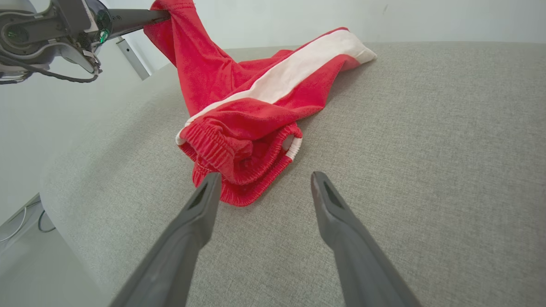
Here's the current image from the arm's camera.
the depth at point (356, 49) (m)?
0.252 meters.

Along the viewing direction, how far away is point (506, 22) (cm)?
36.5 centimeters.

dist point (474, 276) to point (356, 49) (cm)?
22.7 centimeters.

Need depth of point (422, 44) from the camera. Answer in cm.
31.1 centimeters.

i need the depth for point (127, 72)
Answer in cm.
102.8 centimeters.

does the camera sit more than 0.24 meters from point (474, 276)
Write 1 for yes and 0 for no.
0

